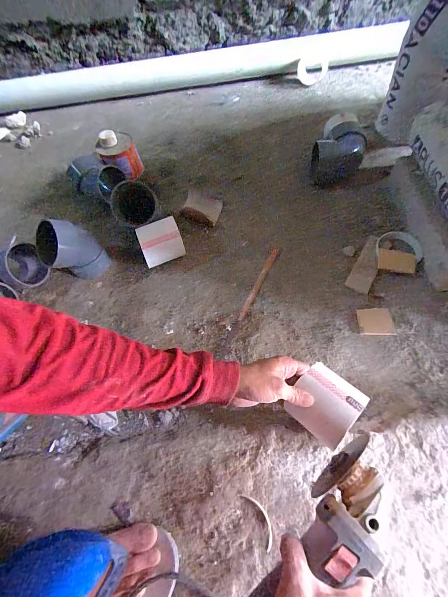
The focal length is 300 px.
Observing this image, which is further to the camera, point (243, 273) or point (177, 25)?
point (177, 25)

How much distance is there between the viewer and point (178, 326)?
1.999 feet

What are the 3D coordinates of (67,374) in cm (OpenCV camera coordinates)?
(-16.4, 8.0, 31.1)

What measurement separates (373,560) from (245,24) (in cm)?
162.7

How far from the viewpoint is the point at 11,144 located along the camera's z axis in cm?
103.3

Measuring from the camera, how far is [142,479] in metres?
0.44

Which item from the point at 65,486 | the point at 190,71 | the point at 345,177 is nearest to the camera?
the point at 65,486

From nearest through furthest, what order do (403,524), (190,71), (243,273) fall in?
(403,524)
(243,273)
(190,71)

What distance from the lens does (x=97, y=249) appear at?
67.2 cm

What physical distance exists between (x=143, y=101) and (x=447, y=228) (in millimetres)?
1113

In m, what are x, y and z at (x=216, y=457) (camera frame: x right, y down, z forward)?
(-0.011, 0.241, 0.447)

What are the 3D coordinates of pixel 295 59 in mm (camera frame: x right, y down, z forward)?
(255, -846, 1048)

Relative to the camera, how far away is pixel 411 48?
711mm

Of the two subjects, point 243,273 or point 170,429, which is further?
point 243,273

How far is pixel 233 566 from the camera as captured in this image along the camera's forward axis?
38.9 cm

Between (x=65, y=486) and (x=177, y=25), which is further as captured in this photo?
(x=177, y=25)

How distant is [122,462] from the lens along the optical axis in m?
0.46

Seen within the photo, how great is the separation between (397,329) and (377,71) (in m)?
1.06

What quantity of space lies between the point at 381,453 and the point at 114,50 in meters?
1.51

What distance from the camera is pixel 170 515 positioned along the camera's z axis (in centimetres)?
41.9

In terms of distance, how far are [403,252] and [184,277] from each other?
1.562 feet

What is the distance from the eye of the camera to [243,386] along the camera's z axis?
375 mm

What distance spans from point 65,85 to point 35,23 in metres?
0.25
